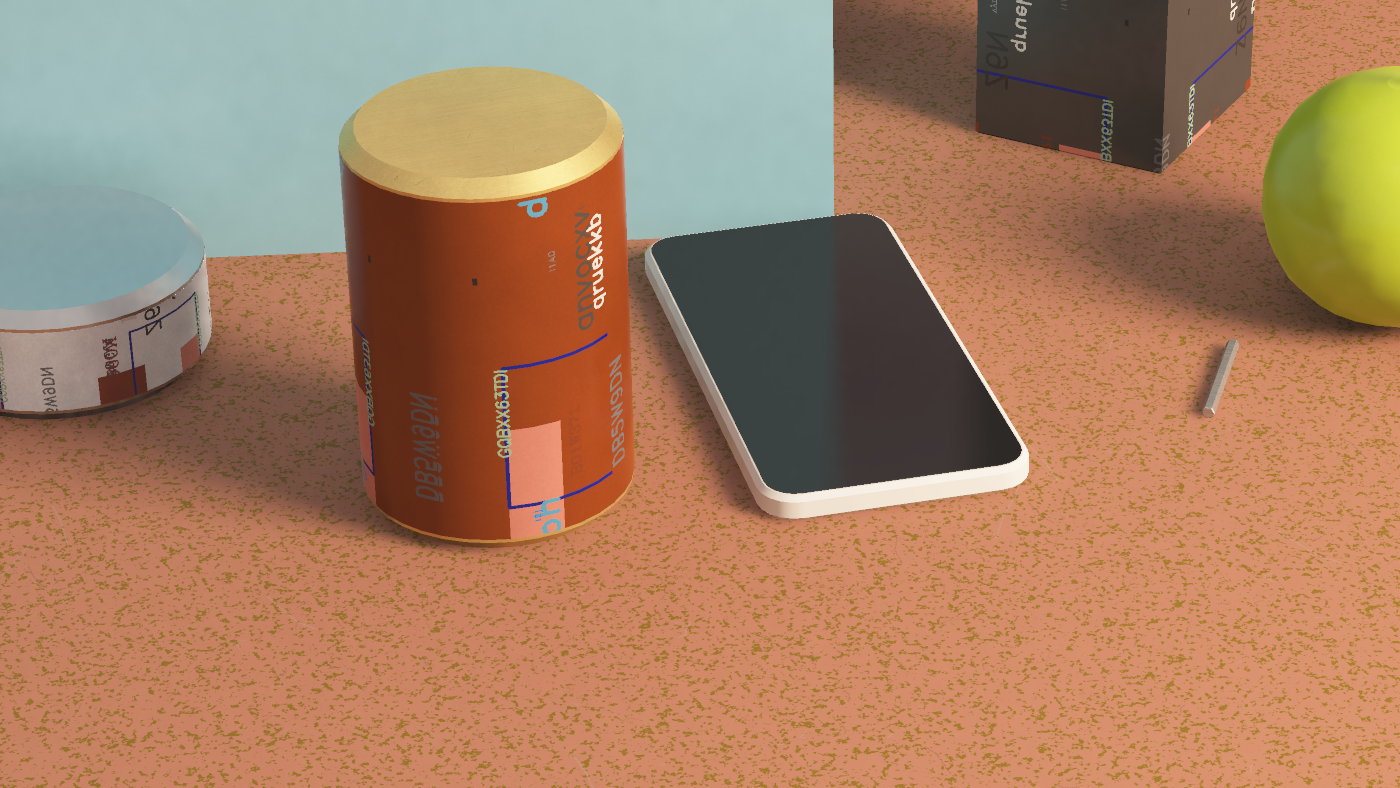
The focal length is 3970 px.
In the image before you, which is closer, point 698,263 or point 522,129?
point 522,129

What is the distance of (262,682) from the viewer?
1.004 metres

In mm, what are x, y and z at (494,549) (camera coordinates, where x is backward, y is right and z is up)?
(-1056, -55, -41)

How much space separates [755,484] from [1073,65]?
0.765 ft

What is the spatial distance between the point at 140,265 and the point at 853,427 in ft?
0.684

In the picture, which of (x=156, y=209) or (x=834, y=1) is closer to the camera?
(x=156, y=209)

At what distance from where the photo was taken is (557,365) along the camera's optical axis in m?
1.031

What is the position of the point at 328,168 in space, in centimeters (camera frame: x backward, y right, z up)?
(-119.2, -11.1, 6.8)

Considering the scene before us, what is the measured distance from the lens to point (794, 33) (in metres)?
1.178

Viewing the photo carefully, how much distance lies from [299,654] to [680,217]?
0.806 feet

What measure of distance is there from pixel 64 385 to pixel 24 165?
4.02 inches

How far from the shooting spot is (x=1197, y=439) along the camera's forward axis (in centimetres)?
109.9

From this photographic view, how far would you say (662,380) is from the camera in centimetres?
113.3

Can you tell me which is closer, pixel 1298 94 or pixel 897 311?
pixel 897 311

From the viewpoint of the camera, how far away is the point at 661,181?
120.0 centimetres

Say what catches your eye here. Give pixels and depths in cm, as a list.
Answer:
- can [489,304]: 101.6 cm
- phone [832,367]: 112.1 cm

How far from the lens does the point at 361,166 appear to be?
101.5 centimetres

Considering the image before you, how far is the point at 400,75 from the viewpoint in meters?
1.178
